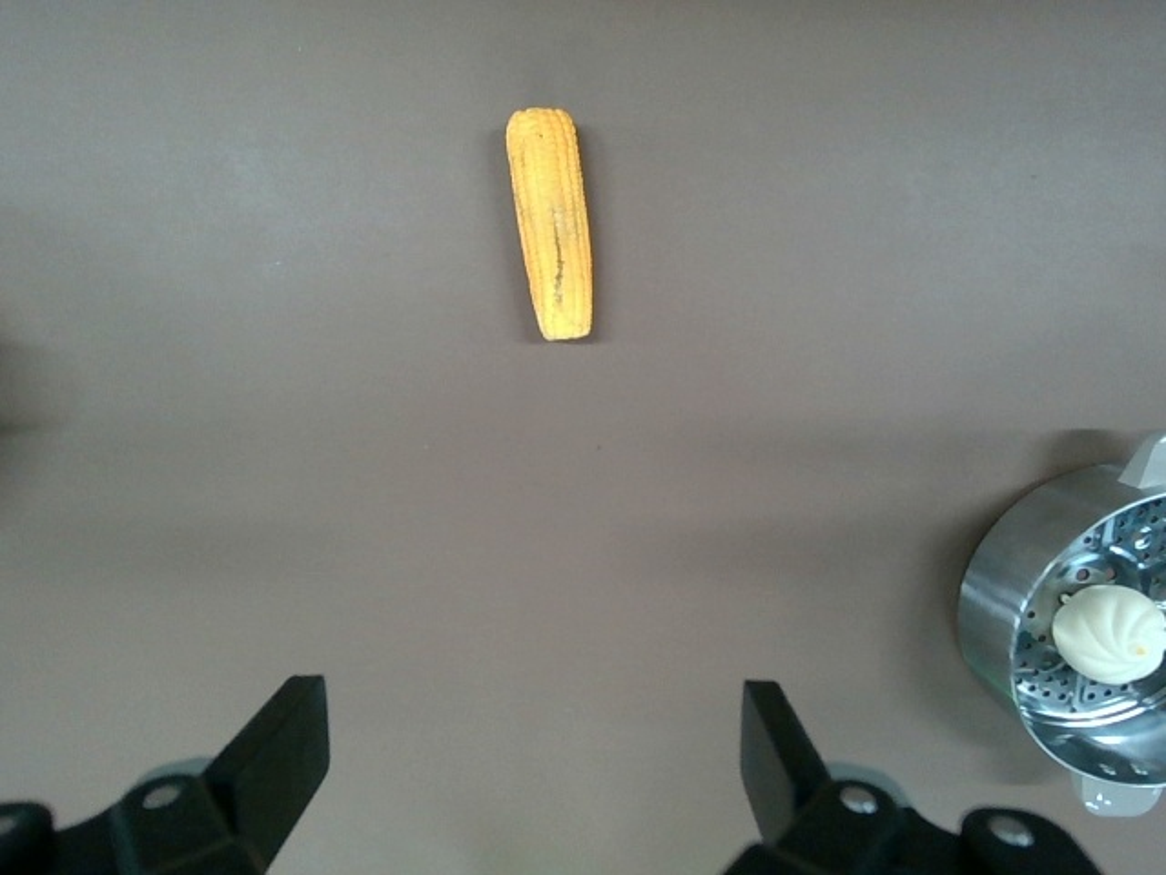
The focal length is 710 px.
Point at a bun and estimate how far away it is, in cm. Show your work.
Position in the image: (1112, 629)
Endpoints: (1108, 586), (1108, 684)
Span in pixels = 684 - 586 = 98 px
Physical span ≈ 7.9 cm
Depth = focal length * physical span / span in pixels = 710 * 7.9 / 98 = 57.2 cm
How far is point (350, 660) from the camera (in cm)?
58.8
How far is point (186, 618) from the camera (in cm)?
57.8
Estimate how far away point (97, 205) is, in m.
0.509
